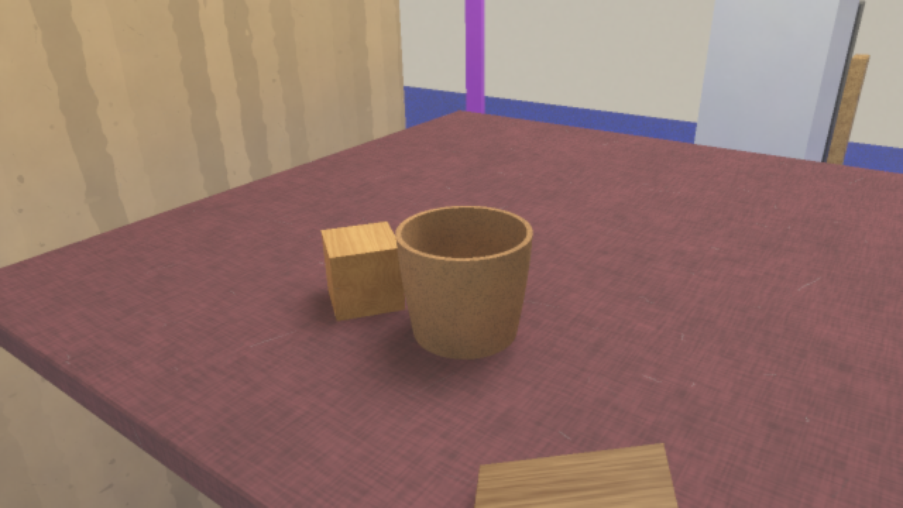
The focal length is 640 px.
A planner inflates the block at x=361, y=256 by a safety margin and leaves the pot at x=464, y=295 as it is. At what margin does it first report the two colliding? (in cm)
1.1

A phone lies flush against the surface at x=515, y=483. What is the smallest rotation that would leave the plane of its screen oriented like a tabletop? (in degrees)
15

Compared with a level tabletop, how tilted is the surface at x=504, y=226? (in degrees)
87

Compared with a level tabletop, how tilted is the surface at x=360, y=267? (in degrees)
90

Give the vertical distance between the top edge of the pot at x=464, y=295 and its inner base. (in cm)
8.7

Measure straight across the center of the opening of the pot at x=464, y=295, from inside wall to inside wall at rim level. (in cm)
9.7

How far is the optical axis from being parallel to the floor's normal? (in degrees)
64

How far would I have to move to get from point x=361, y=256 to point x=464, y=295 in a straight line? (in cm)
11.3

